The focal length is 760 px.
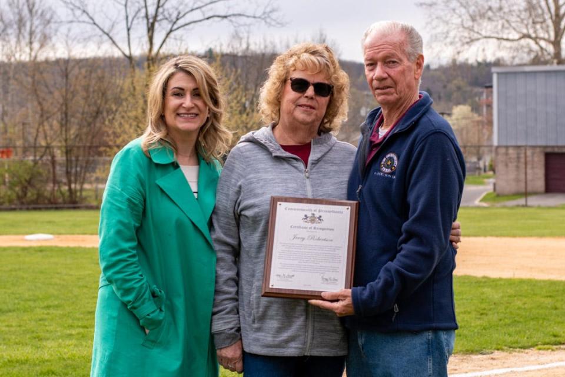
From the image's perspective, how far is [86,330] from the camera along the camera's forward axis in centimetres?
838

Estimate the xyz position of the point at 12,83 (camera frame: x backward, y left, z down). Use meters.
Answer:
(-50.94, 18.06, -6.99)

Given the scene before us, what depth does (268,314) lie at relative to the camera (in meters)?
3.42

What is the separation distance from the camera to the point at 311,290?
10.7 ft

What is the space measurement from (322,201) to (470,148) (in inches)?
2546

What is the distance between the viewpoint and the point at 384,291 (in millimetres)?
3051

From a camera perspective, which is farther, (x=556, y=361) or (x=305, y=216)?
(x=556, y=361)

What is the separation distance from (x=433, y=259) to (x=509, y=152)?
35.4 m

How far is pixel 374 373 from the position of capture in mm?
3270

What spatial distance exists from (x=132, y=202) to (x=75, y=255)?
12259 millimetres

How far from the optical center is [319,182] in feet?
11.4

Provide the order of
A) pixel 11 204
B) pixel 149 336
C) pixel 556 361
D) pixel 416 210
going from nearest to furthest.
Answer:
pixel 416 210, pixel 149 336, pixel 556 361, pixel 11 204

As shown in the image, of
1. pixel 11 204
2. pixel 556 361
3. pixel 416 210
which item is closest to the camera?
pixel 416 210

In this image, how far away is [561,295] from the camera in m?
10.6

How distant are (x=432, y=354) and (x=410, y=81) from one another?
115 cm

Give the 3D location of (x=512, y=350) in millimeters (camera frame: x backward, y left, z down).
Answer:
(-7375, -2233, 1571)

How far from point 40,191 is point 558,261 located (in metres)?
25.5

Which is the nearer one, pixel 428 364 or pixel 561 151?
pixel 428 364

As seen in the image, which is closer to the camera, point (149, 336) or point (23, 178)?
point (149, 336)

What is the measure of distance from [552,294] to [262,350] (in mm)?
8255

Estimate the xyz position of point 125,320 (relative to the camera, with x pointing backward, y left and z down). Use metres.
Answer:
(-3.52, 0.72, 0.61)

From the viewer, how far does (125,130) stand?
3441 cm

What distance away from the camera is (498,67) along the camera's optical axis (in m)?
37.7
